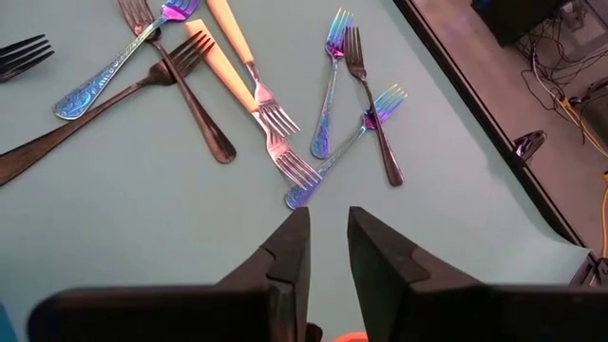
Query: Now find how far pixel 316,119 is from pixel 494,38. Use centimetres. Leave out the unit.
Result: 263.7
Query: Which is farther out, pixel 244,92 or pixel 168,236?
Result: pixel 244,92
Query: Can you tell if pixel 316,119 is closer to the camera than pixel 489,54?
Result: yes
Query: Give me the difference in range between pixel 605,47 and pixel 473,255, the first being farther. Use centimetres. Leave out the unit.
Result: 188.4
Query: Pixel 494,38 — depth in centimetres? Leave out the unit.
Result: 232.0
